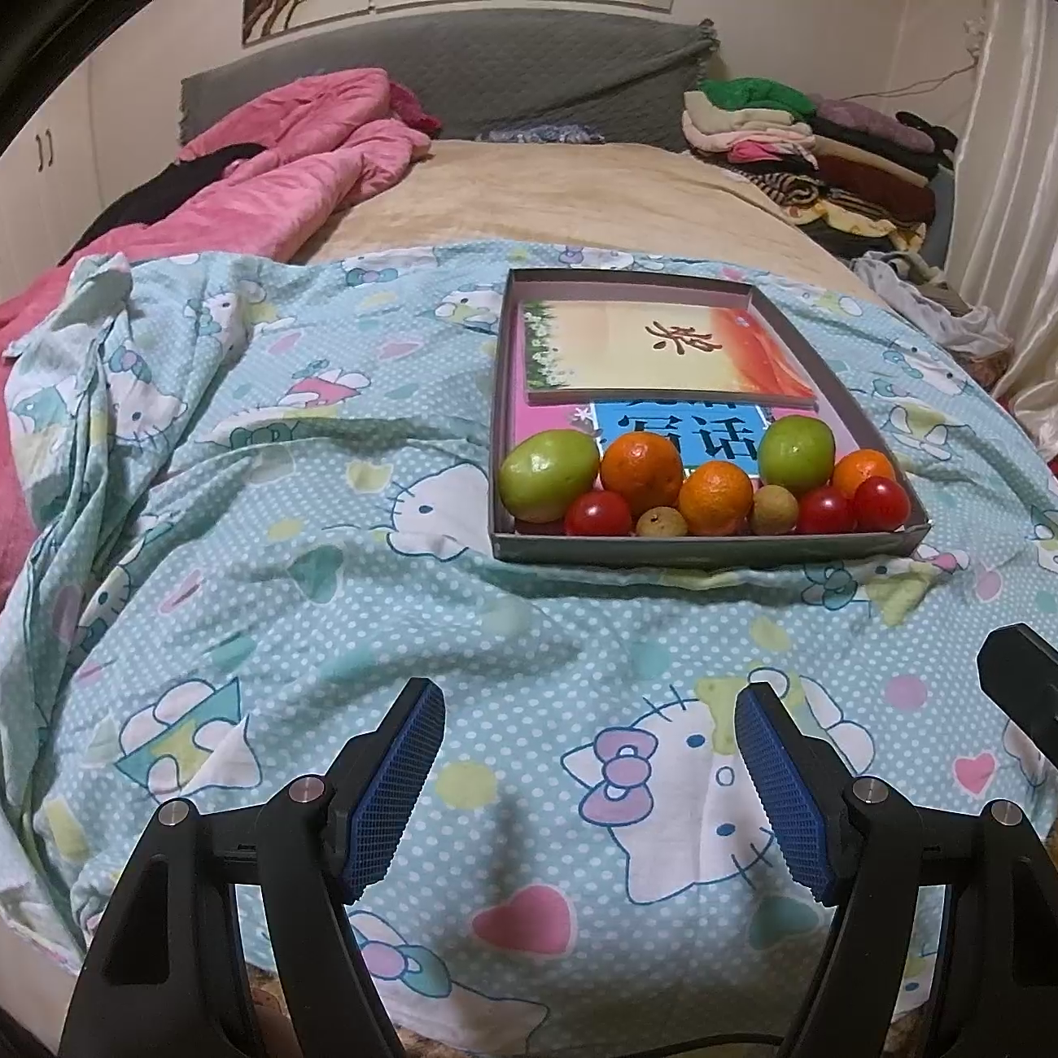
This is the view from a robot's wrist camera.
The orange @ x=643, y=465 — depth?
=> 22.0 cm.
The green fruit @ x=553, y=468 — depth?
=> 21.6 cm.
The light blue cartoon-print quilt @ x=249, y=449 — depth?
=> 23.8 cm.
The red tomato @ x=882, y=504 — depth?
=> 21.2 cm.
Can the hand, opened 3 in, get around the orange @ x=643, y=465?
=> Yes.
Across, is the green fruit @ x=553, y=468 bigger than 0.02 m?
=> Yes.
